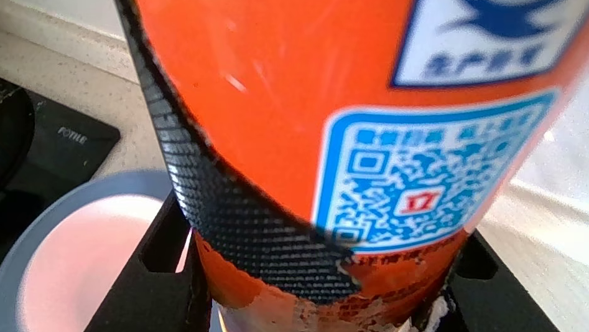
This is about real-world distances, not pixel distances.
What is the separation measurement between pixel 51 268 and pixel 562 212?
376 millimetres

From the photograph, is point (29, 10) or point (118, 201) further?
point (29, 10)

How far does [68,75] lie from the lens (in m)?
0.401

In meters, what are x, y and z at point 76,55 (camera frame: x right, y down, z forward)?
(-0.224, -0.113, 0.398)

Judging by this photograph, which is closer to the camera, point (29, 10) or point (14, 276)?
point (14, 276)

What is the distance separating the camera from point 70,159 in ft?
1.157

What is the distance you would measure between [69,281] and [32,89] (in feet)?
0.762

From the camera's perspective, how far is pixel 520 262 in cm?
32.7

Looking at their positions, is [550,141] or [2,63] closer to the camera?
[550,141]

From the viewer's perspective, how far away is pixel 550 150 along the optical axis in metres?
0.280

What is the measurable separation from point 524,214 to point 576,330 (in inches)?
3.50

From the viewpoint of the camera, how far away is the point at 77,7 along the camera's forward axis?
0.357 meters

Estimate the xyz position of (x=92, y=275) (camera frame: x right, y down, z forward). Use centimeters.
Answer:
(-14.0, 7.6, 26.9)

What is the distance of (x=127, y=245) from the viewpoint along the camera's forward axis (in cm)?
28.1

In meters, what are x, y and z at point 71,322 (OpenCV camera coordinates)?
(-0.147, 0.104, 0.253)

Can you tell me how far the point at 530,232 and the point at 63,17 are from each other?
459 millimetres

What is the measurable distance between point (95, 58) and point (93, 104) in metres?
0.047

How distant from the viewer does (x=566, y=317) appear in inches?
12.11

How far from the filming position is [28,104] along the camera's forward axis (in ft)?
1.239

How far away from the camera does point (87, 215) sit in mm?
281

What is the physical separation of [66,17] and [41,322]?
0.915 feet
